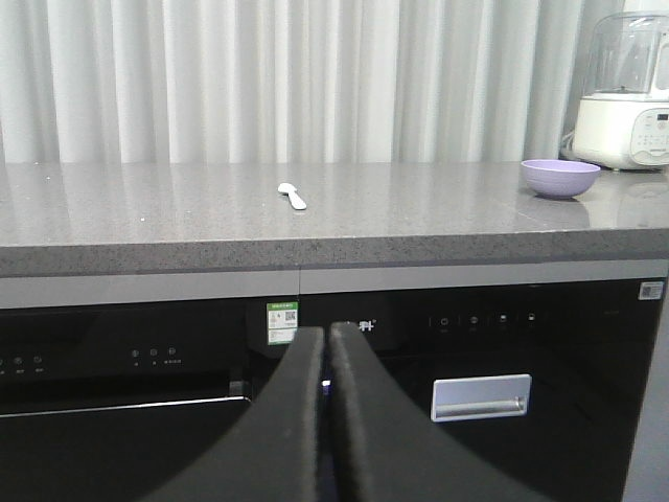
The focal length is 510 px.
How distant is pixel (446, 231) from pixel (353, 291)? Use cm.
It's about 15.6 cm.

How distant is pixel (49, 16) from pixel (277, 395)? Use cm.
It's about 131.1 cm.

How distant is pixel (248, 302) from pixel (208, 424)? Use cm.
It's about 19.1 cm.

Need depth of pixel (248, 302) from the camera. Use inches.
Roughly 28.5 in.

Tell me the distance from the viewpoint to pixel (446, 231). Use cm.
Around 73.3 cm.

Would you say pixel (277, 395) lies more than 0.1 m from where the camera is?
no

